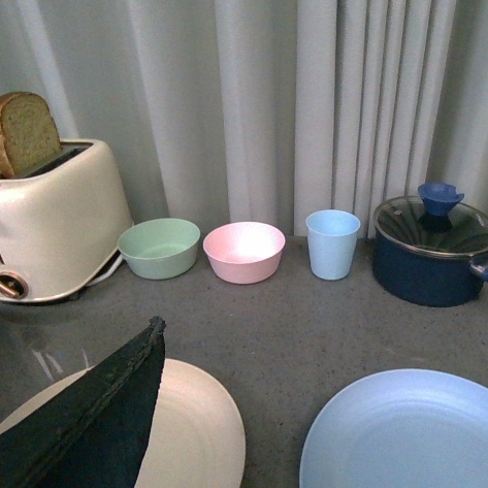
The dark blue saucepan near (436, 242): still ahead of the fingertips after they advance 89 cm in the direction they face? Write 1 for yes and 0 for no. 0
What's the camera's distance to the cream plate near (196, 449)? Looks like 35.0 cm.
Where do I need to move, side to side and up and down, to be pointing at the cream plate near (196, 449)? 9.6 cm to the left and 25.7 cm down in the gripper's own frame.
Work out how far left or right the dark blue saucepan near (436, 242) is from the claw. Around 16.4 cm to the right.
